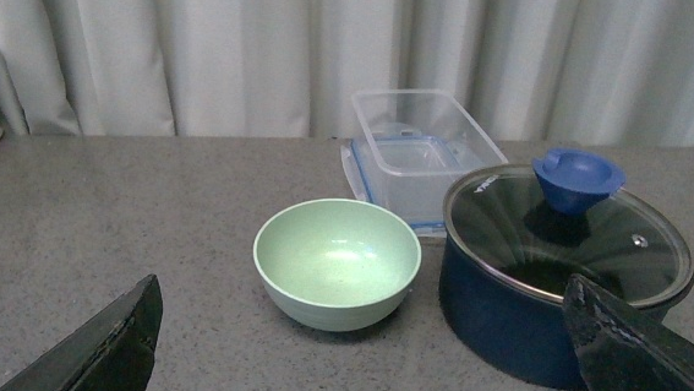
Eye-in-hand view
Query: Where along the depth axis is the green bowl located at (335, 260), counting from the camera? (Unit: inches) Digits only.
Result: 17.9
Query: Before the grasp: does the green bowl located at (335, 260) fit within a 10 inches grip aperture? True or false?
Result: True.
